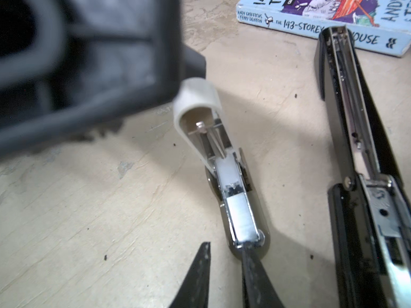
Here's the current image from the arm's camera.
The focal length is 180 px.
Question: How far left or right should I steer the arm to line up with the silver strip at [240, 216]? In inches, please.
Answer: right by 0.4 in

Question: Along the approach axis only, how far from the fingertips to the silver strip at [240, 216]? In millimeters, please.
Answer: roughly 20 mm

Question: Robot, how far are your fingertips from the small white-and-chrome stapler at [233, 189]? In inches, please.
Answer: roughly 1.4 in

